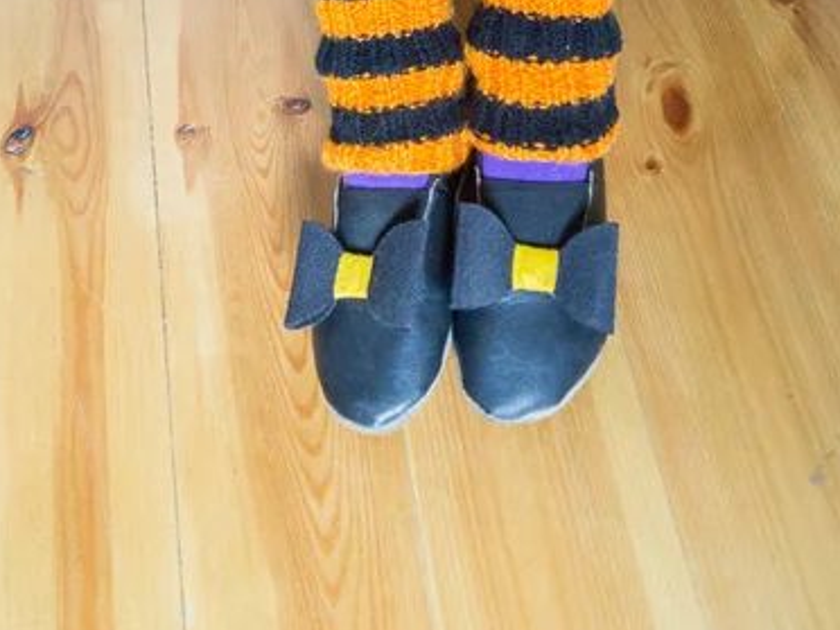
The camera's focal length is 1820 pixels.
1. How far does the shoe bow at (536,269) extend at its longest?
74 mm.
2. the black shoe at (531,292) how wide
74 mm.
